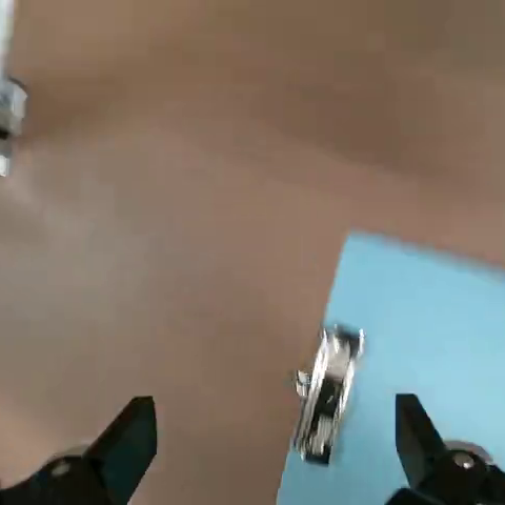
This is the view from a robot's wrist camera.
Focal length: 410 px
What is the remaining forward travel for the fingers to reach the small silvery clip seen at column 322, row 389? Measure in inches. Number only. 4.8
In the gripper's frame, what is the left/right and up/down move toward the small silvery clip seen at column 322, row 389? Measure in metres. 0.023 to the right and 0.055 down
